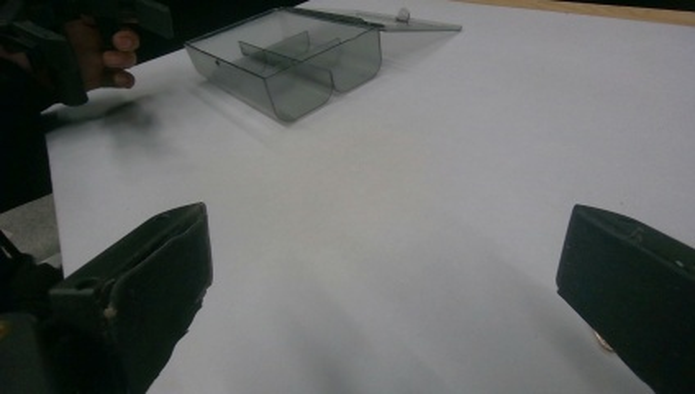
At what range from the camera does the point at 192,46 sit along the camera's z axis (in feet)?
1.215

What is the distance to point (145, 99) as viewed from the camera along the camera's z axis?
403 mm

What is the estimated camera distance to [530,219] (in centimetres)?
18.7

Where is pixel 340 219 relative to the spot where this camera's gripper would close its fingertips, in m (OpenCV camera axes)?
(-0.013, 0.004, 0.099)

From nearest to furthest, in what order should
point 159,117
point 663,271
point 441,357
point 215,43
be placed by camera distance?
point 663,271 → point 441,357 → point 159,117 → point 215,43

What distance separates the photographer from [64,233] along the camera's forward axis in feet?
0.809

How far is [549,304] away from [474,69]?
23.3 centimetres

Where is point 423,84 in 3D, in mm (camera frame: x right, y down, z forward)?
(69, -100, 314)

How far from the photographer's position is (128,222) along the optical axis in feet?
0.798

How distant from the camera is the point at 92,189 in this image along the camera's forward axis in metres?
0.282

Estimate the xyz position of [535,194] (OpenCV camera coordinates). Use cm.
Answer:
(10.6, -0.2, 19.8)

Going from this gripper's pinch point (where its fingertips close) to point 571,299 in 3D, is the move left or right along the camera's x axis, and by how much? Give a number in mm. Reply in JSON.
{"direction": "right", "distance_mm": 45}

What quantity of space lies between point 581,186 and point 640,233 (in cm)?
14.6

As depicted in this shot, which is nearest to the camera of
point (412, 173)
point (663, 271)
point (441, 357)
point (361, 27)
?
point (663, 271)

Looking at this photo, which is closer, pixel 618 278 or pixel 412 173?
pixel 618 278

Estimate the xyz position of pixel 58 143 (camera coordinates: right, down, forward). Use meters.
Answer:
(-0.291, -0.055, 0.356)

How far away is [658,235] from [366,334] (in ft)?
0.374

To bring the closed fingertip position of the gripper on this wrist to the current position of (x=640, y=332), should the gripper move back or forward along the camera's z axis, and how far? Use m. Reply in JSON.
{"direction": "back", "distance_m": 0.044}

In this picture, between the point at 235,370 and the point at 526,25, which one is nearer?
the point at 235,370

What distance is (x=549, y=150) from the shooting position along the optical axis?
0.733 feet

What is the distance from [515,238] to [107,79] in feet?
1.348

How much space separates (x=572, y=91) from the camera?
0.880 ft

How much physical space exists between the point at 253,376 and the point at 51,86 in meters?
0.378

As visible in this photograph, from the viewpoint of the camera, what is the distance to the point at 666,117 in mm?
227

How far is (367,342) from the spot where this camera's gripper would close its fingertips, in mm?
68

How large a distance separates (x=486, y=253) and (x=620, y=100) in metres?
0.173

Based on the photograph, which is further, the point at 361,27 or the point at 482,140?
the point at 361,27
